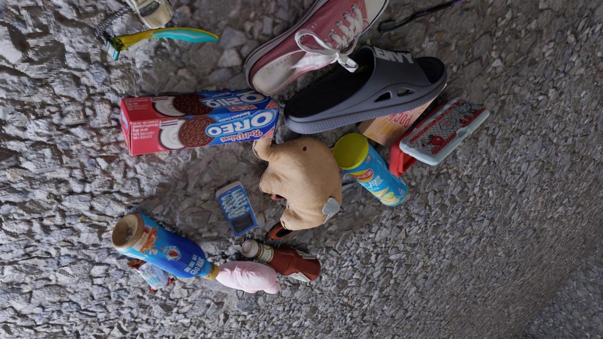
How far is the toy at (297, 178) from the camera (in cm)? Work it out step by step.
Edges: (299, 137), (299, 230)
Physical size across the line of sight ≈ 15.8 cm
Apparent size = 230 - 137 = 93 px
Focal length ≈ 430 px
Depth = focal length · physical size / apparent size = 430 · 15.8 / 93 = 73.1 cm
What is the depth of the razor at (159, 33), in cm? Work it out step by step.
Edges: (107, 53), (213, 34)
Physical size across the line of sight ≈ 12.9 cm
Apparent size = √((213 - 107)² + (53 - 34)²) = 108 px
Depth = focal length · physical size / apparent size = 430 · 12.9 / 108 = 51.4 cm
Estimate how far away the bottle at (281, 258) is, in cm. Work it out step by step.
Edges: (242, 246), (320, 272)
Physical size across the line of sight ≈ 17.2 cm
Apparent size = √((320 - 242)² + (272 - 246)²) = 82 px
Depth = focal length · physical size / apparent size = 430 · 17.2 / 82 = 90.2 cm
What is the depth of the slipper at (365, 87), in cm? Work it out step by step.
Edges: (283, 109), (446, 70)
Physical size across the line of sight ≈ 25.3 cm
Apparent size = √((446 - 283)² + (109 - 70)²) = 168 px
Depth = focal length · physical size / apparent size = 430 · 25.3 / 168 = 64.8 cm
